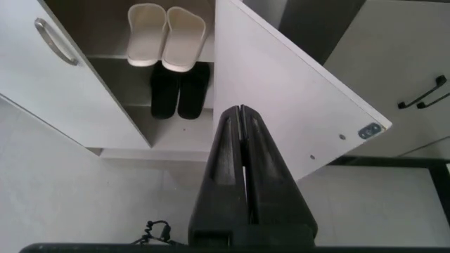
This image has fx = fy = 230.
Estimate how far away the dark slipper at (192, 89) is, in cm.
71.7
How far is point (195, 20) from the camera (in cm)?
54.7
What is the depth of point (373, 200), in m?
1.09
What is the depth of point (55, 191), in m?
1.01
